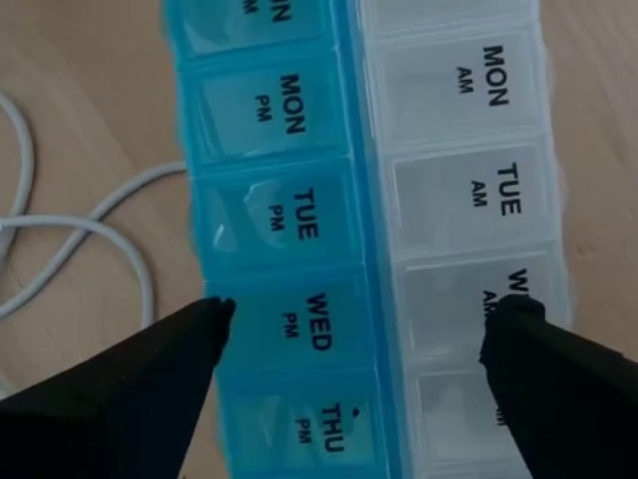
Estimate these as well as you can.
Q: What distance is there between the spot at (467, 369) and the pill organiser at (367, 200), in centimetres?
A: 4.8 centimetres.
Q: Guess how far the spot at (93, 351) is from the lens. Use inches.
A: 5.4 inches.
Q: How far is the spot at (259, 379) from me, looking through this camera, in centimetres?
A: 10.7 centimetres.
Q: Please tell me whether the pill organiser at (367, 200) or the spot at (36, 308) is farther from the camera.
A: The spot at (36, 308).
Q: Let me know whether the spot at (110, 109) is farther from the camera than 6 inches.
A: No.
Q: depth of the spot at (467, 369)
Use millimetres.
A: 107 millimetres.
